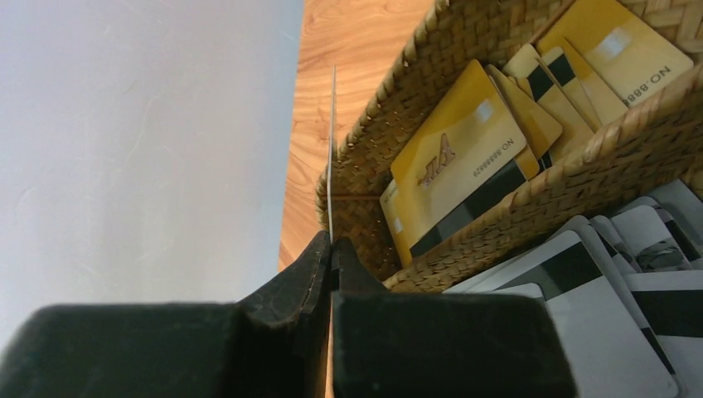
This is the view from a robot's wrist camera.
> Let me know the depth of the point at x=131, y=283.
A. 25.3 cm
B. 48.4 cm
B
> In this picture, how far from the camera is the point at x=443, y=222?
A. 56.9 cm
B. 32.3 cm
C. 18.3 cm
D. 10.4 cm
C
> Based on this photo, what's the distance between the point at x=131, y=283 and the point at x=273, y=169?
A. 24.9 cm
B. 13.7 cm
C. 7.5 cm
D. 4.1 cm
A
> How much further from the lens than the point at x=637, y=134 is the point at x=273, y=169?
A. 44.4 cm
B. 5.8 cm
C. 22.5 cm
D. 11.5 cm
A
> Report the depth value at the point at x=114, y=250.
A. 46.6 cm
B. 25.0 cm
A
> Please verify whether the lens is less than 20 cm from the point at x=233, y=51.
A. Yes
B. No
B
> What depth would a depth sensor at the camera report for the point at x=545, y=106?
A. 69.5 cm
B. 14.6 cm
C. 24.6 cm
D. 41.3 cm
B
